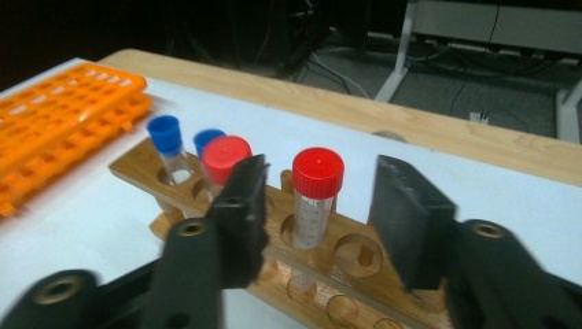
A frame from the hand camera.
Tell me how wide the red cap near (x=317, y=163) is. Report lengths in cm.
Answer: Probably around 1.9 cm.
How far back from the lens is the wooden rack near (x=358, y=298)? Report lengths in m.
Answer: Maybe 0.133 m.
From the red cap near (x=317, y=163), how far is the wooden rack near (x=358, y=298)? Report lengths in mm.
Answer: About 65 mm.
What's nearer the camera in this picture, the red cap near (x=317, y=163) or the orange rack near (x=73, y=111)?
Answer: The red cap is closest.
